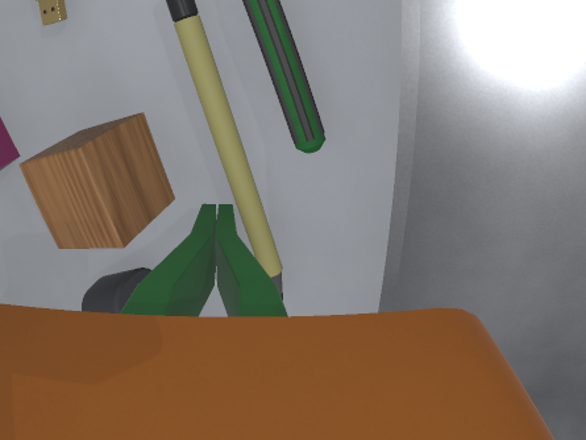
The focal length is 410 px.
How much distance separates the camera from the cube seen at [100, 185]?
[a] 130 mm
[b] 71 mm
[a] 130 mm
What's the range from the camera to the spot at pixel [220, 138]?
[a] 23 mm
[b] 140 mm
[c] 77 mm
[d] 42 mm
[b] 140 mm
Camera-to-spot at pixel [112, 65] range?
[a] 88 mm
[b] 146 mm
[b] 146 mm
